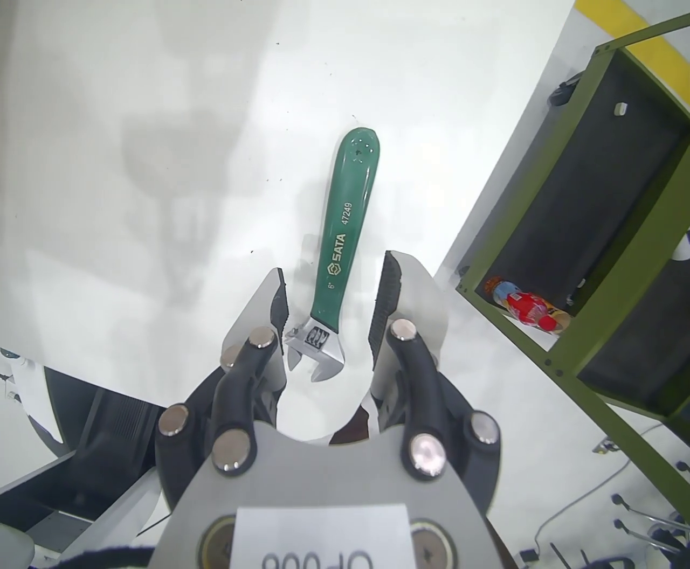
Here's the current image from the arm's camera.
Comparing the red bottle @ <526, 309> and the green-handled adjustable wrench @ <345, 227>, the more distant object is the red bottle.
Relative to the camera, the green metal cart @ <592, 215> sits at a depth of 63.4cm.
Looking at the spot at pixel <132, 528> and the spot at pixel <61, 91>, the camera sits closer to the spot at pixel <61, 91>.
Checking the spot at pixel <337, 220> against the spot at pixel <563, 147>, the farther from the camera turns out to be the spot at pixel <563, 147>.
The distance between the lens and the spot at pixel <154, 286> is 16.5cm.
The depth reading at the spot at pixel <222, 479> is 5.6cm.
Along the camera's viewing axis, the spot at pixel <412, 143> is 13.2cm out.
